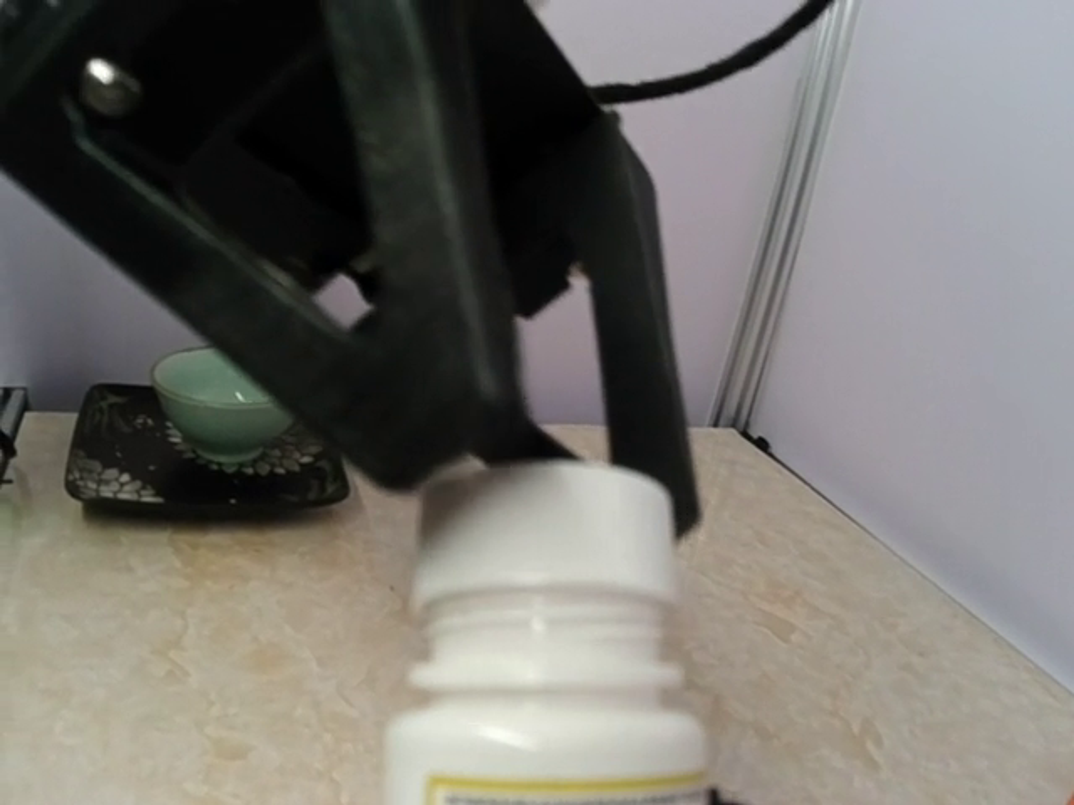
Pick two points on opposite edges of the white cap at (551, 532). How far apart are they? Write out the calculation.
True size ≈ 2.6 cm
Edges: (421, 536), (671, 530)
Size in pixels = √((671 − 421)² + (536 − 530)²) = 250 px
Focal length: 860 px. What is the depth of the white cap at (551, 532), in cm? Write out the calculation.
Depth = focal length × true size / size in pixels = 860 × 2.6 / 250 = 8.9 cm
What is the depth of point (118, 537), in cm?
51.8
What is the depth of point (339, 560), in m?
0.55
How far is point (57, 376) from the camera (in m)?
0.69
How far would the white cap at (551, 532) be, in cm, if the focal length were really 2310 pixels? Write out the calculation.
Depth = focal length × true size / size in pixels = 2310 × 2.6 / 250 = 24.0 cm
